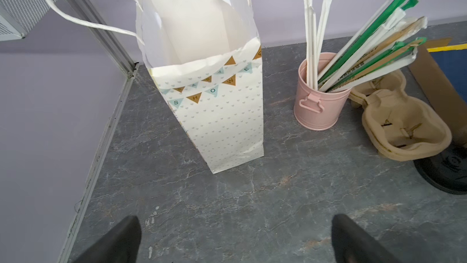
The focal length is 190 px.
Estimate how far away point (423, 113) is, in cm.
33.0
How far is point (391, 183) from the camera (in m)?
0.338
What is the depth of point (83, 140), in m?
0.498
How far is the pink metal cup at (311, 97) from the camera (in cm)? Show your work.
Physical span ≈ 9.4 cm
Opposite edges: (297, 88), (338, 115)
Span in pixels = √((338 - 297)² + (115 - 88)²) = 49 px
Distance from the camera = focal length × physical span / span in pixels = 190 × 9.4 / 49 = 36.4 cm
